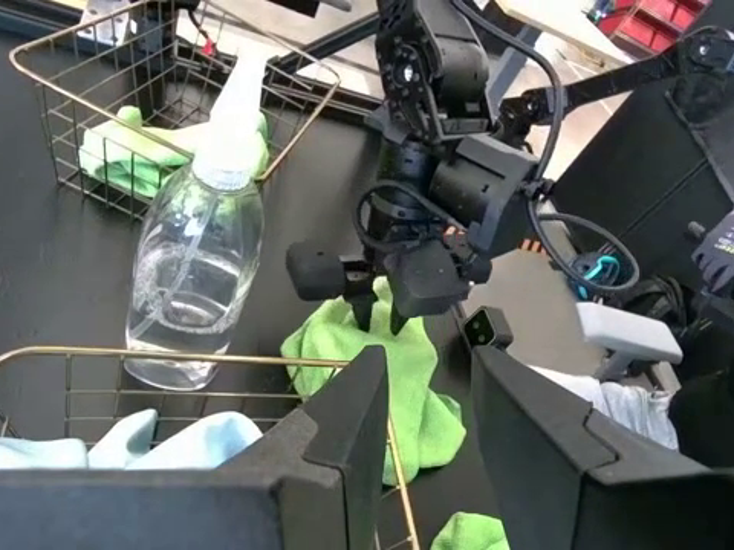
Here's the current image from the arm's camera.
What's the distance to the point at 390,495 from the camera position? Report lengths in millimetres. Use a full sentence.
The distance from the camera to the point at 390,495 is 414 mm.
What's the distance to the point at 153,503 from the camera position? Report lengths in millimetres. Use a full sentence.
The distance from the camera to the point at 153,503 is 36 mm.
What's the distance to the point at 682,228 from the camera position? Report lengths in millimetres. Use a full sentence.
The distance from the camera to the point at 682,228 is 2115 mm.
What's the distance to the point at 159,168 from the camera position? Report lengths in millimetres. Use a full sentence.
The distance from the camera to the point at 159,168 is 498 mm.
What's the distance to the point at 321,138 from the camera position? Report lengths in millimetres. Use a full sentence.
The distance from the camera to the point at 321,138 is 737 mm.
